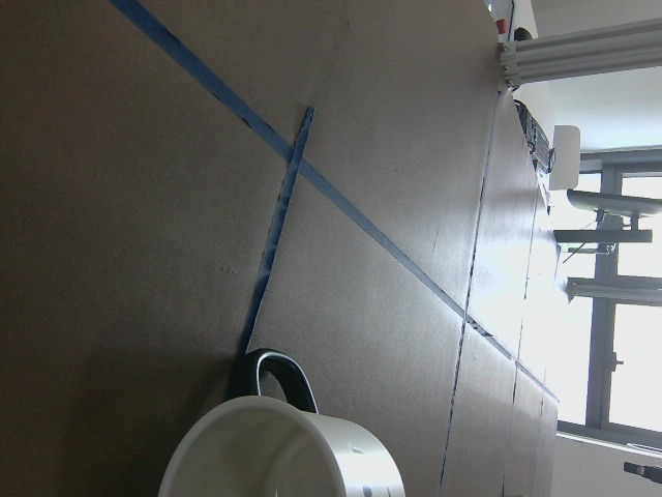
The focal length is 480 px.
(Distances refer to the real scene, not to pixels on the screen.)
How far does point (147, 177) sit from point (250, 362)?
11.2 centimetres

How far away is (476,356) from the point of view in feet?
2.23

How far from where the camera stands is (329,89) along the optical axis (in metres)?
0.33

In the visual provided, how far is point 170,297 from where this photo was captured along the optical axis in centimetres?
22.5

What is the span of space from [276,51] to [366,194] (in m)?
0.14

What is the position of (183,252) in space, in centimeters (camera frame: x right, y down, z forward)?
(-7.1, 0.1, 23.1)

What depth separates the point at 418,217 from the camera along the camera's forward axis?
47.6cm

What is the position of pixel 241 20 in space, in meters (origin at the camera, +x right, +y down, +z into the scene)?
(-0.048, -0.123, 0.256)

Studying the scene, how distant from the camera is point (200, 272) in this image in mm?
240

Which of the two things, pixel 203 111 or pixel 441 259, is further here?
pixel 441 259

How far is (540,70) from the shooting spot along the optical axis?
2.277 ft

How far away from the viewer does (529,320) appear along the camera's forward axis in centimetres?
101.4

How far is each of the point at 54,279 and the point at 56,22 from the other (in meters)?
0.10

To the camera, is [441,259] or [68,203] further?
[441,259]

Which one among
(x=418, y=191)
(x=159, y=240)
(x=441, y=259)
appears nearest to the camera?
(x=159, y=240)

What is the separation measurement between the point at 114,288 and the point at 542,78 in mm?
697

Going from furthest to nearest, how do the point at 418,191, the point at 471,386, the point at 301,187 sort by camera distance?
the point at 471,386 → the point at 418,191 → the point at 301,187

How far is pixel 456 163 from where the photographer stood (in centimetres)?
57.0

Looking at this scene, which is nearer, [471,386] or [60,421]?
[60,421]

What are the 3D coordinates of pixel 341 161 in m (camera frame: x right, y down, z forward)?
(0.008, -0.065, 0.350)

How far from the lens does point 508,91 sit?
2.500 feet

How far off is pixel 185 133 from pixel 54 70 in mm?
63

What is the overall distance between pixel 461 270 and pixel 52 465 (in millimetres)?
506
